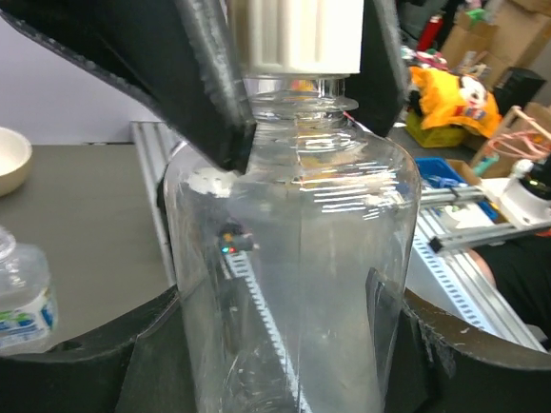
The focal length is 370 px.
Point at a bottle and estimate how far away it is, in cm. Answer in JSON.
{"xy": [281, 245], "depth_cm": 7.6}
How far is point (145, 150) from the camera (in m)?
0.692
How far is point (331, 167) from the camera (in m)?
0.078
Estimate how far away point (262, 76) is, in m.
0.081
